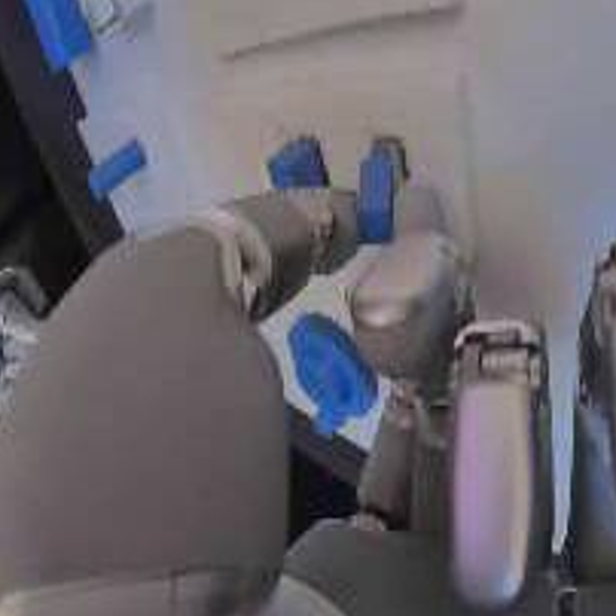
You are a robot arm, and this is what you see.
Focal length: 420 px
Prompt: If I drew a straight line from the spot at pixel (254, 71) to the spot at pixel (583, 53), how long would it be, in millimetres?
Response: The distance is about 127 millimetres.

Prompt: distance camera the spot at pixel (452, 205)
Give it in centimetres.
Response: It's about 13 centimetres away.

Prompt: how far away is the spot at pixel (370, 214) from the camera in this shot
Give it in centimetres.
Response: Depth: 12 centimetres.

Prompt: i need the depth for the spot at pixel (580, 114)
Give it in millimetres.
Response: 91 millimetres from the camera.

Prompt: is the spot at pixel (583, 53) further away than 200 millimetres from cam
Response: nope

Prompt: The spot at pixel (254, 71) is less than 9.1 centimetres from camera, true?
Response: nope

